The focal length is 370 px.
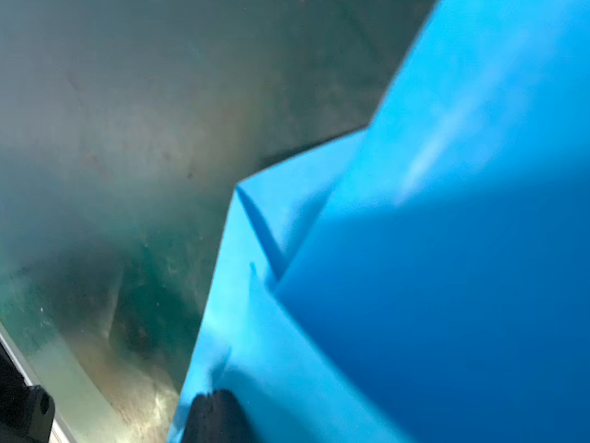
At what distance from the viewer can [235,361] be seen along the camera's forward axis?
3.42 inches

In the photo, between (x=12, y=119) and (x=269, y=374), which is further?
(x=12, y=119)

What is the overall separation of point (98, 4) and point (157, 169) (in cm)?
3.9

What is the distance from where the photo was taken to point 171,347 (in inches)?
4.34

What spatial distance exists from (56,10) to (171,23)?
0.156ft

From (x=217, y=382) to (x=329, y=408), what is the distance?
0.033m

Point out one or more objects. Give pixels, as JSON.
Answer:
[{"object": "paper", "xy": [474, 296]}]

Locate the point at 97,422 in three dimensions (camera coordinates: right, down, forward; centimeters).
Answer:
(-10.2, 9.8, 17.7)

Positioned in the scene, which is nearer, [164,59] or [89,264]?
[164,59]

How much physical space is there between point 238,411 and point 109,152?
0.070 meters

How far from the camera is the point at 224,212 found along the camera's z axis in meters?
0.078

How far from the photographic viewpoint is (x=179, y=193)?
0.276ft

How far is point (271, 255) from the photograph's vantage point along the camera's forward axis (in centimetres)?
7.2

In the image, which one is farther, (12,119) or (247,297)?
(12,119)

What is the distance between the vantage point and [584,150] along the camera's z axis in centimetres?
4.6

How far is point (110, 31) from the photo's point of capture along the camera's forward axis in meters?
0.078

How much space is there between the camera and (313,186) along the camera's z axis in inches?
2.48

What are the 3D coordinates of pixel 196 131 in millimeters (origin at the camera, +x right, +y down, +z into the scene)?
(-21, -18, 74)
